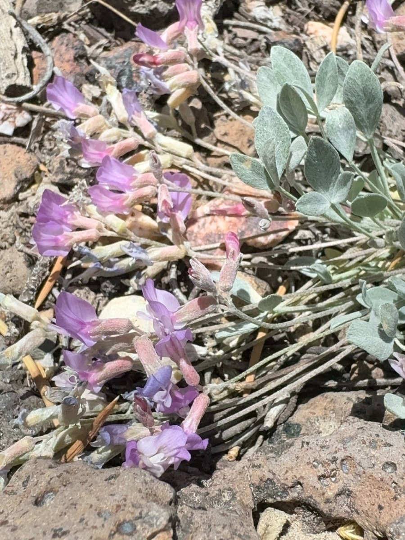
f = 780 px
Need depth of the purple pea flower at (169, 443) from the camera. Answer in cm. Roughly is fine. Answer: Around 18 cm
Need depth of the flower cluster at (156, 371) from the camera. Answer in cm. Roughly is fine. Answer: Around 18 cm
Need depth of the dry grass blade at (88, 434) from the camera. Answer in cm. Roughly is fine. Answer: Around 20 cm
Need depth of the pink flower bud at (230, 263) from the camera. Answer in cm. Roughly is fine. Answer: Around 19 cm
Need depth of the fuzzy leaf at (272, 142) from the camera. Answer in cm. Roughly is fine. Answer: Around 18 cm
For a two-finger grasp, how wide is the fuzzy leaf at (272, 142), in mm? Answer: Around 8 mm
